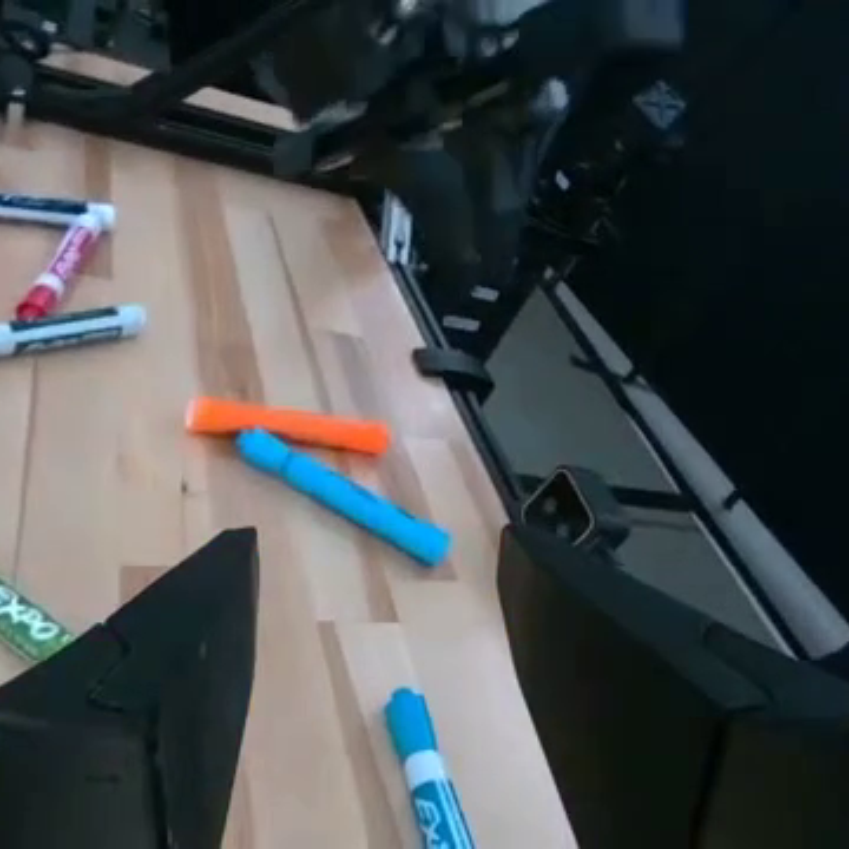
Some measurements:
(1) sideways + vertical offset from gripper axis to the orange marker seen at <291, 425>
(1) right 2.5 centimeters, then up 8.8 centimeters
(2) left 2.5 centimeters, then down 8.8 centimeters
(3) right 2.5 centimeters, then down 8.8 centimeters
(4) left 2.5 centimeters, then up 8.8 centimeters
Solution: (2)
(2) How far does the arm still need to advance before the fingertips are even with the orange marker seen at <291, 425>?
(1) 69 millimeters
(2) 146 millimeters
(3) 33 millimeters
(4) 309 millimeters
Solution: (4)
